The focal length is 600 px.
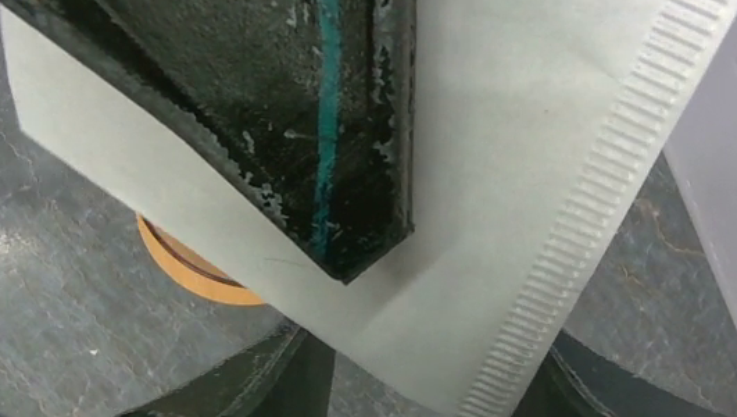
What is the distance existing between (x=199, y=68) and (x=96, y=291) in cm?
42.8

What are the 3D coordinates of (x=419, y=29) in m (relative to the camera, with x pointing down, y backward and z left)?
(-0.024, -0.082, -0.007)

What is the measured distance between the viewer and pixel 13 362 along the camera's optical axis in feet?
1.416

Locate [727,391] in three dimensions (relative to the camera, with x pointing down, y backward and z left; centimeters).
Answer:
(19.3, -59.0, -38.1)

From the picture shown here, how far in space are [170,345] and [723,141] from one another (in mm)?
548

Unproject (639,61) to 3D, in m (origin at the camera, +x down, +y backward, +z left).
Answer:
(-0.019, -0.076, -0.035)

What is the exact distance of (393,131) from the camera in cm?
7.7

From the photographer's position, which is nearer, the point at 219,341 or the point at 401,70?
the point at 401,70

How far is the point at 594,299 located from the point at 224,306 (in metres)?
0.348

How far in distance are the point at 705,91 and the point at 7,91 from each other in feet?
2.027

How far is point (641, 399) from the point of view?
7.7 cm

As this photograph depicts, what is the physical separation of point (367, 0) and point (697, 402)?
0.649 meters

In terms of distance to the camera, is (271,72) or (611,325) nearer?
(271,72)

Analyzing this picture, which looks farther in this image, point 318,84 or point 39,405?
point 39,405

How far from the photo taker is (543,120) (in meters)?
0.082

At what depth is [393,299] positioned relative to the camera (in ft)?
0.323

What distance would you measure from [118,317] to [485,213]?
0.425m

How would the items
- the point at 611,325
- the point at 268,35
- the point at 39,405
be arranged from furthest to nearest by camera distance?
the point at 611,325, the point at 39,405, the point at 268,35

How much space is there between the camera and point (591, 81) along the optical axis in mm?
79

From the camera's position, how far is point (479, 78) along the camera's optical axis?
3.24 inches

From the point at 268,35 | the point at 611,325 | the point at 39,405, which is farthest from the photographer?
the point at 611,325

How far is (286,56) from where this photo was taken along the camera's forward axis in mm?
73

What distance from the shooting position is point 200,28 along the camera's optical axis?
0.072 meters
